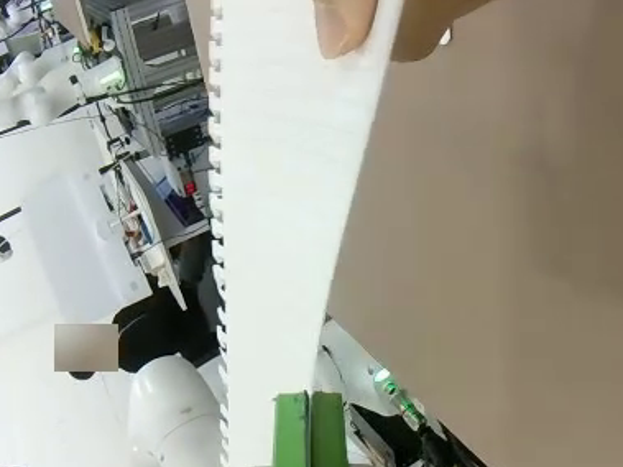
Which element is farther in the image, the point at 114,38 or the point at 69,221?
the point at 69,221

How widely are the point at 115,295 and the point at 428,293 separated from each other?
2102 millimetres

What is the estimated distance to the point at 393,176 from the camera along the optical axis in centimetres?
42.2

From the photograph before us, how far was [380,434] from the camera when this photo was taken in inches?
38.56

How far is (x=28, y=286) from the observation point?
2459mm

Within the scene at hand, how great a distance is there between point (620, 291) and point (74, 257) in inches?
90.64

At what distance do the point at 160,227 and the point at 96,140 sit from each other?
0.579 m

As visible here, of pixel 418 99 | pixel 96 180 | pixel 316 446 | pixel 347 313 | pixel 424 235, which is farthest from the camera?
pixel 96 180

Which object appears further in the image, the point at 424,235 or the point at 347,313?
the point at 347,313

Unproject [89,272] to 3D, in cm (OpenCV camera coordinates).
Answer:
(-89.8, 14.1, 230.1)

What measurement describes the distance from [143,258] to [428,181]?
207.0 centimetres

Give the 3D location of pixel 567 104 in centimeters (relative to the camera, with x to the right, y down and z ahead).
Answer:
(11.4, -6.1, 24.9)

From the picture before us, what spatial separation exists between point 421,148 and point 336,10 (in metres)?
0.246

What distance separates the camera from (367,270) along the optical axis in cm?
52.9

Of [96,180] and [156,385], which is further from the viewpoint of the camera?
[96,180]

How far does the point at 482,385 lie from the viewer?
423 millimetres

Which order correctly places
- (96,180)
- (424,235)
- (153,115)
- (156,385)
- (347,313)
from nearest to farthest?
1. (424,235)
2. (347,313)
3. (156,385)
4. (153,115)
5. (96,180)

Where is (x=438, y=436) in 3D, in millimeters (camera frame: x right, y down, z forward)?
(167, 270, 752)

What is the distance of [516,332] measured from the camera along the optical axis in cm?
35.7

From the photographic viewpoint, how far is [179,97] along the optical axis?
7.381ft

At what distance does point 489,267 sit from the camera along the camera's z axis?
14.06 inches

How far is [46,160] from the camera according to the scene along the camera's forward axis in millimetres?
2453

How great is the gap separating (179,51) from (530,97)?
2.152 m
